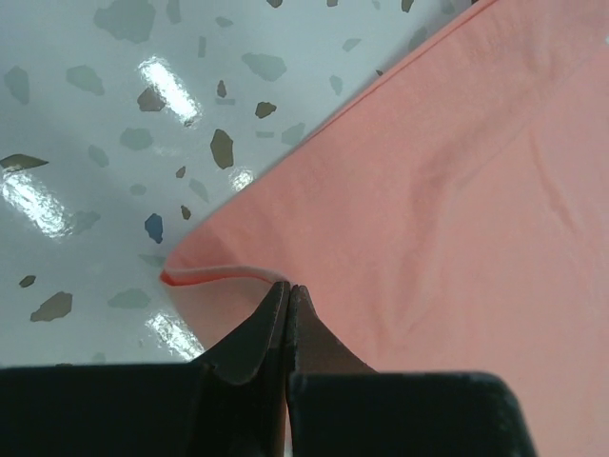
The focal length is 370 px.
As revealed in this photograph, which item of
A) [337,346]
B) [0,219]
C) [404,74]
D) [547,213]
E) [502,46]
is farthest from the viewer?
[547,213]

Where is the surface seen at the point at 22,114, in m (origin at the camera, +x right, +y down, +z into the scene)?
(-0.133, -0.054, 0.169)

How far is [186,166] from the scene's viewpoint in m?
0.198

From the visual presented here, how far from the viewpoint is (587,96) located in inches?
11.94

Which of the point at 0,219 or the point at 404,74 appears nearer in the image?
the point at 0,219

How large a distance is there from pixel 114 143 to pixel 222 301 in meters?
0.099

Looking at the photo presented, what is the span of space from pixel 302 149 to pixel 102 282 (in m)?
0.131

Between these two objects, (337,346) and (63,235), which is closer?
(337,346)

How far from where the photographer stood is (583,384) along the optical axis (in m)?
0.359

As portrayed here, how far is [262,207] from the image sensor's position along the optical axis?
21.7cm

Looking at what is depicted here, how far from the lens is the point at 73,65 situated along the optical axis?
17.4 centimetres

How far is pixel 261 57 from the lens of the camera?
0.671ft

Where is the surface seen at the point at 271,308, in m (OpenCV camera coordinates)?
(-0.012, 0.023, 0.112)

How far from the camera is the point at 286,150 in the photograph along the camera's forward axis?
217 millimetres

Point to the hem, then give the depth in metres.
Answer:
(219, 273), 0.207 metres

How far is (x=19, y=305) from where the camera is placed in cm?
18.0

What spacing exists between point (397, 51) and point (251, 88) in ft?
0.324

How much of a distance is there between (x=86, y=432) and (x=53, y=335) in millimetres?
197
